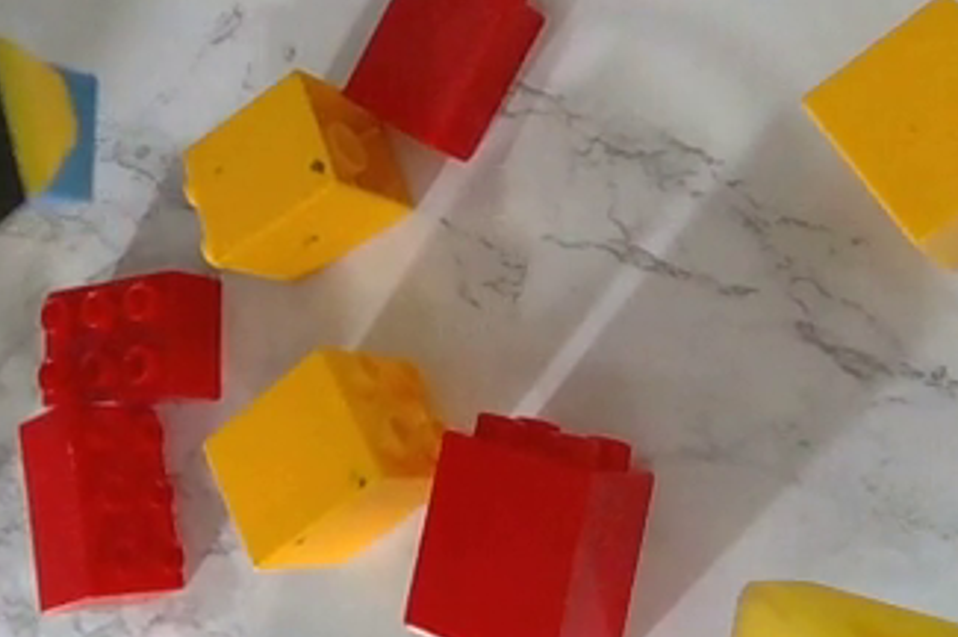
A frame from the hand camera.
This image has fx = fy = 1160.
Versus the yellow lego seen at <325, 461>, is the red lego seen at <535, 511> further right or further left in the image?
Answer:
right
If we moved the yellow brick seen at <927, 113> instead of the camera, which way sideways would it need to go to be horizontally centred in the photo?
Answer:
left
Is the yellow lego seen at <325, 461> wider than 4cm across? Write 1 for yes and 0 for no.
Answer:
1
